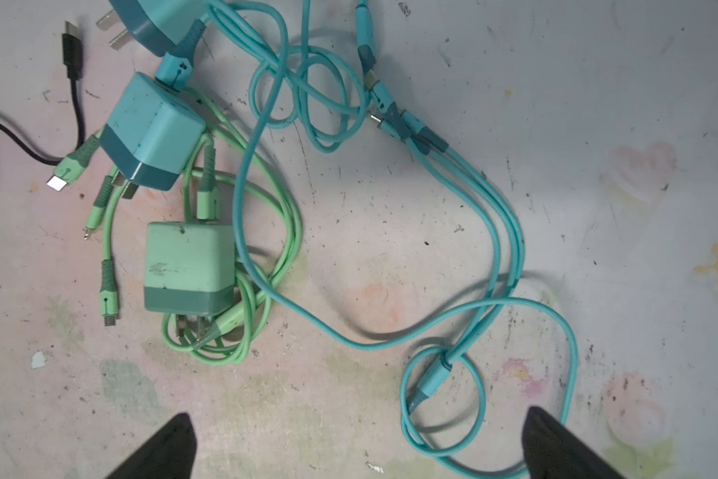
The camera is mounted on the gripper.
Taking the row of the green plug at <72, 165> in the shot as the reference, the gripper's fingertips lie below it.
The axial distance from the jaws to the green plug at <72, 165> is 5.5 inches.
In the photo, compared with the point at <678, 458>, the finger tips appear higher.
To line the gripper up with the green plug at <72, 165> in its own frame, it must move 1.3 inches up.
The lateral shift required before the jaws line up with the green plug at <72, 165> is 6.7 inches left.
